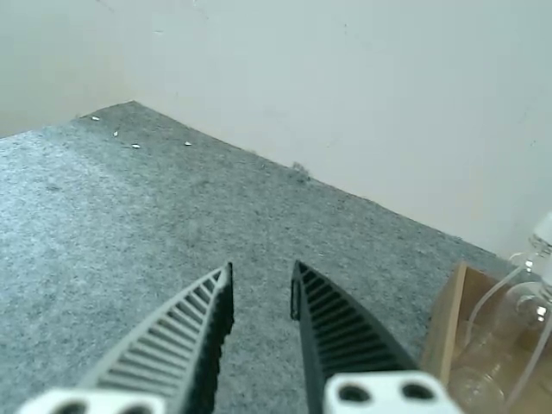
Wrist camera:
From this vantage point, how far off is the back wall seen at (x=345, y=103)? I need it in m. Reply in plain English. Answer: In this image, the depth of the back wall seen at (x=345, y=103) is roughly 0.53 meters.
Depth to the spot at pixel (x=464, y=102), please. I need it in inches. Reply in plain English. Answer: Measured from the camera, the spot at pixel (x=464, y=102) is 18 inches away.
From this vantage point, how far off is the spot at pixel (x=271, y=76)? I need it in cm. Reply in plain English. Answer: The spot at pixel (x=271, y=76) has a depth from the camera of 56 centimeters.
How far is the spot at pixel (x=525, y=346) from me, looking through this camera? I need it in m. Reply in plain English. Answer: From the lens, the spot at pixel (x=525, y=346) is about 0.35 meters away.
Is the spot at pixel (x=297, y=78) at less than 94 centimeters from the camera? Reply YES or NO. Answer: YES
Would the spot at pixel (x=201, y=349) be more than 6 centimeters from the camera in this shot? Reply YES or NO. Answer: YES
